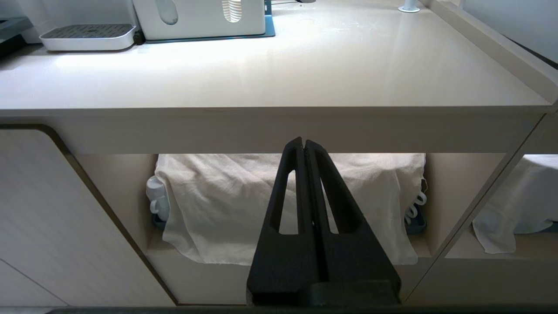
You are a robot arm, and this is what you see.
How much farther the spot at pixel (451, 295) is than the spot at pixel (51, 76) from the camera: 43 cm.
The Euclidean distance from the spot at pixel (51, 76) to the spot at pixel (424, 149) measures 70 cm.
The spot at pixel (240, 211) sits 79 cm from the camera.
